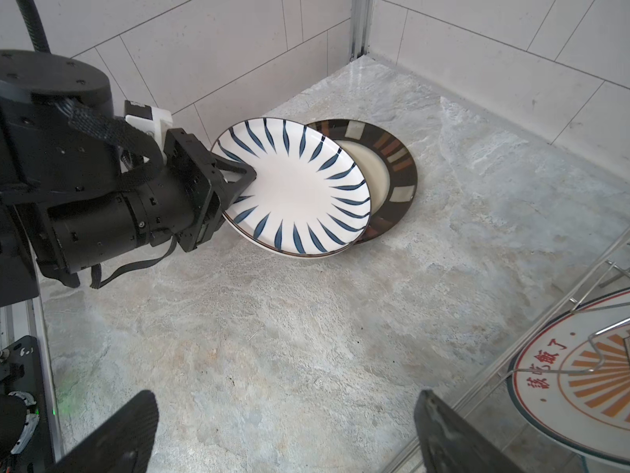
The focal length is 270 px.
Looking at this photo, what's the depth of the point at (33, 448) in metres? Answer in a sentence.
The point at (33, 448) sits about 0.230 meters away.
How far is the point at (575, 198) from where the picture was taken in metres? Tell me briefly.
Looks like 0.390 meters.
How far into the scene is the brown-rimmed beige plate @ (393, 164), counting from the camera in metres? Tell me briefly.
Maybe 0.407 meters.
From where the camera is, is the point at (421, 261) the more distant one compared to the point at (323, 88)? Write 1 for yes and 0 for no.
0
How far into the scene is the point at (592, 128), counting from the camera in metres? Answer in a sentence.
It's about 0.424 meters away.
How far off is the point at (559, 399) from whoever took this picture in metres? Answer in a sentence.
That's 0.223 meters.
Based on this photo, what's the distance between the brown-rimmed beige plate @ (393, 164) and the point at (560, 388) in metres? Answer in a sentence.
I get 0.284 meters.
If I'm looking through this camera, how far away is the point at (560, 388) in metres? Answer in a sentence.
It's about 0.232 meters away.
